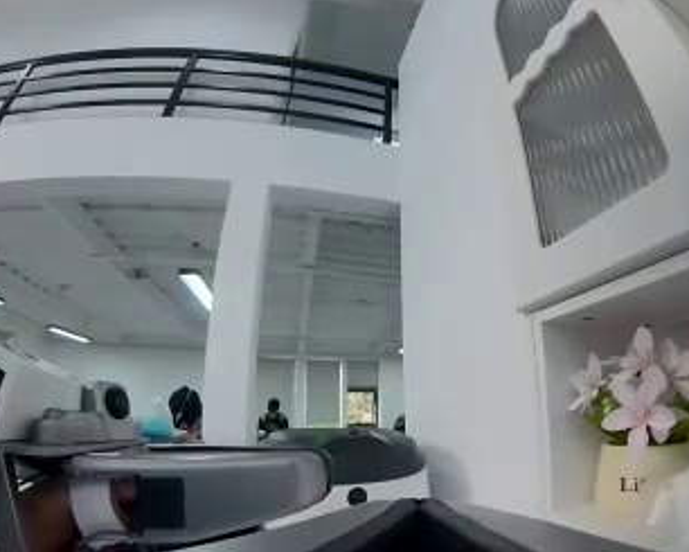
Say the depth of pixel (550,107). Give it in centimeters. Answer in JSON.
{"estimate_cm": 37.0}
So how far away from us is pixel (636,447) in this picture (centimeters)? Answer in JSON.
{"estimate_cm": 19.6}
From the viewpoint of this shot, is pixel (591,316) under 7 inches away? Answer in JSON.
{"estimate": false}
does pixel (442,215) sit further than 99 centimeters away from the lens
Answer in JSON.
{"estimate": true}
